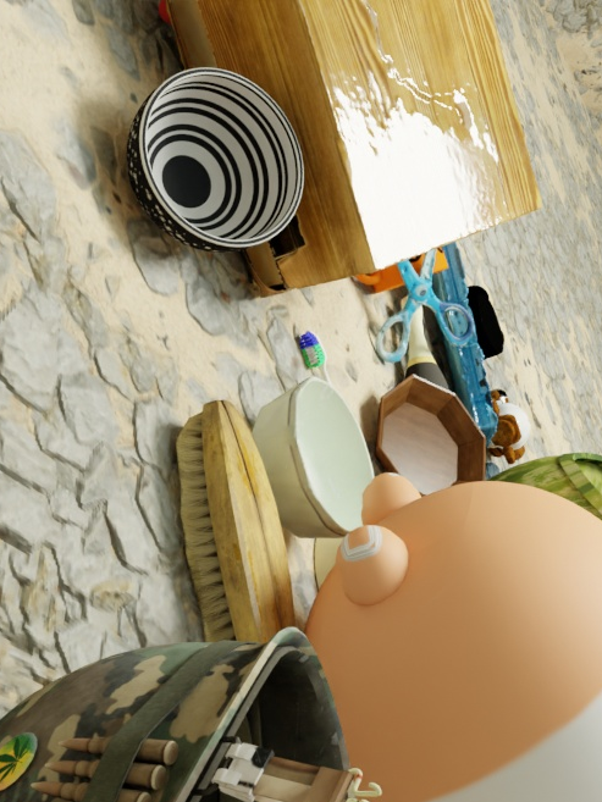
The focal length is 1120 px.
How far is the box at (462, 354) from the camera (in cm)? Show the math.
Edge pixels: (441, 247), (486, 438)
Actual size parallel to the image plane ≈ 21.5 cm
Size in the image = sqrt((486 - 441)^2 + (438 - 247)^2) = 196 px
Depth = focal length * actual size / size in the image = 1120 * 21.5 / 196 = 122.9 cm
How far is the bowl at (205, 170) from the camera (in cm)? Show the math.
Edge pixels: (216, 68), (216, 251)
Actual size parallel to the image plane ≈ 12.5 cm
Size in the image = 251 - 68 = 183 px
Depth = focal length * actual size / size in the image = 1120 * 12.5 / 183 = 76.5 cm
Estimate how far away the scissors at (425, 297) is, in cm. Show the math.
Edge pixels: (401, 261), (401, 361)
Actual size parallel to the image plane ≈ 9.8 cm
Size in the image = 361 - 261 = 100 px
Depth = focal length * actual size / size in the image = 1120 * 9.8 / 100 = 109.8 cm
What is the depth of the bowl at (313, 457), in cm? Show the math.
Edge pixels: (293, 387), (344, 536)
Actual size parallel to the image plane ≈ 11.1 cm
Size in the image = sqrt((344 - 293)^2 + (536 - 387)^2) = 157 px
Depth = focal length * actual size / size in the image = 1120 * 11.1 / 157 = 79.2 cm
